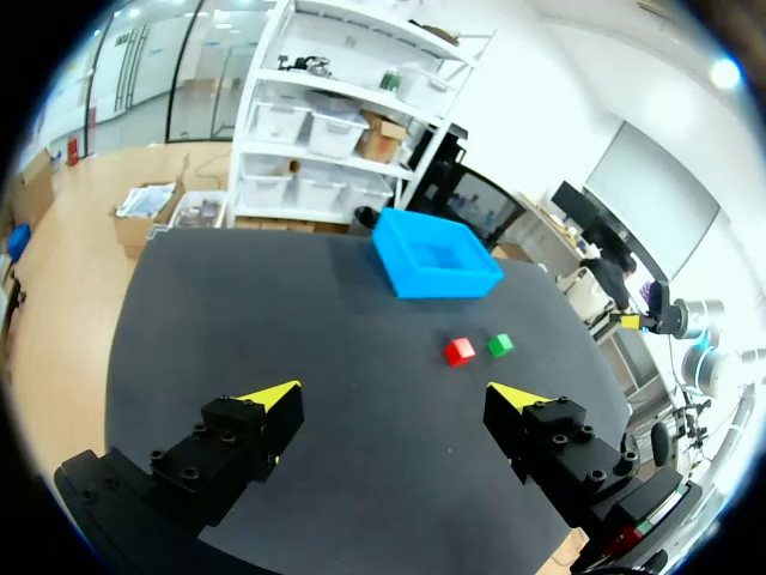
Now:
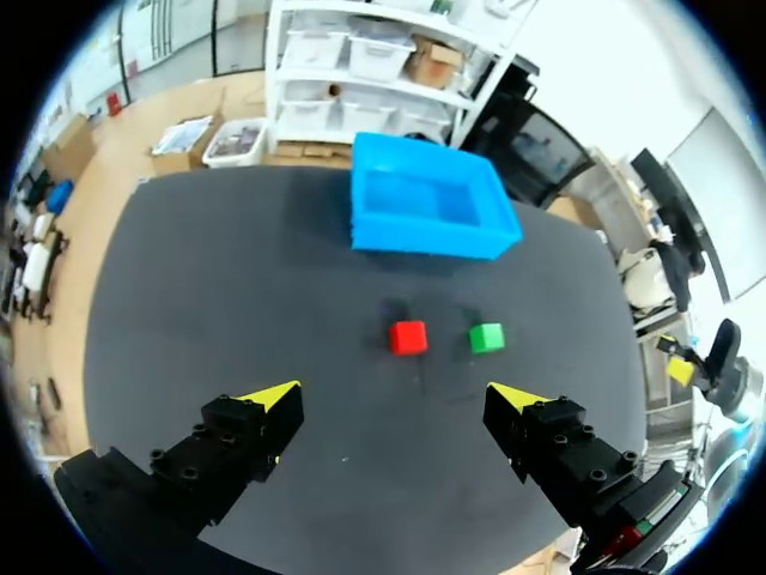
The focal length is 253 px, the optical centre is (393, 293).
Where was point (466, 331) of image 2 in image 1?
[483, 344]
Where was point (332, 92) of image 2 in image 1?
[292, 168]
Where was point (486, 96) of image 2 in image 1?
[425, 165]
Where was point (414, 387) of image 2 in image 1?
[471, 384]
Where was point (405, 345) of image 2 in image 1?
[463, 352]
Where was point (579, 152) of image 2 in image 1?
[507, 201]
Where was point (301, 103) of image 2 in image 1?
[260, 178]
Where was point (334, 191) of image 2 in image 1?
[365, 254]
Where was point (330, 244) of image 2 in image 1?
[381, 294]
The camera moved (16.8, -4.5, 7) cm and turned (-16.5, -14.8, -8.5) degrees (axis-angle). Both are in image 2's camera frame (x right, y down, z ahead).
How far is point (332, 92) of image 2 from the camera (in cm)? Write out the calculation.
Same point in image 1: (292, 168)
Lens distortion: too large to triangulate
Depth by eye ≈ 95.8 cm
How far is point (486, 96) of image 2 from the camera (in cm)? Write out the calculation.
Same point in image 1: (425, 165)
Lens distortion: too large to triangulate
Depth by eye ≈ 100.5 cm
